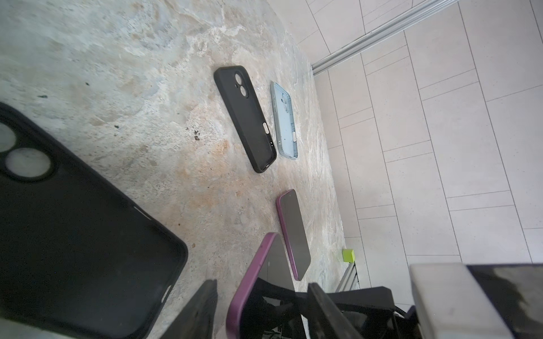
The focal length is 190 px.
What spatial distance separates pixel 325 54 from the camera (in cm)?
73.1

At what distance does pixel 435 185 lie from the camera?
1.935ft

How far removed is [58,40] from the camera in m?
0.13

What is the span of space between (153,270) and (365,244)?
0.74 metres

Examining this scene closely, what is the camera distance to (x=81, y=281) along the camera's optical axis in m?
0.12

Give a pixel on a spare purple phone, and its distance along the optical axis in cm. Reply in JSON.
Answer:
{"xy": [294, 234], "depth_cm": 34.4}

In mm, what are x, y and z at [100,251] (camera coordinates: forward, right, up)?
(128, -109, -44)

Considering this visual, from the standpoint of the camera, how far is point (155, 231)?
6.26 inches

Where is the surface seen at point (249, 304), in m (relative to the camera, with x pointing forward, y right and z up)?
(0.096, -0.006, -0.058)

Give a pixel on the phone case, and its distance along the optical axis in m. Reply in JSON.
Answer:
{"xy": [73, 234], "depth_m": 0.119}

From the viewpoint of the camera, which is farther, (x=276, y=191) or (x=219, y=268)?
(x=276, y=191)

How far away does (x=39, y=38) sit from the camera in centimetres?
12.4

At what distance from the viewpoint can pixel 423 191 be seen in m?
0.61

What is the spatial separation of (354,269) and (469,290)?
728 millimetres

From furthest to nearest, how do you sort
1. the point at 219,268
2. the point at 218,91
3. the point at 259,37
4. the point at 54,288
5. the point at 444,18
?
the point at 444,18, the point at 259,37, the point at 218,91, the point at 219,268, the point at 54,288

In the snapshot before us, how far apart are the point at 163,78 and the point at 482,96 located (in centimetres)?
80.4

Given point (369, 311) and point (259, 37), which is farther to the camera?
point (259, 37)

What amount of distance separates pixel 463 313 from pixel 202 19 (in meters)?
0.35

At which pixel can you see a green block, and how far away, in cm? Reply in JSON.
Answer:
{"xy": [348, 255], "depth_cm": 60.7}

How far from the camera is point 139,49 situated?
17.9cm
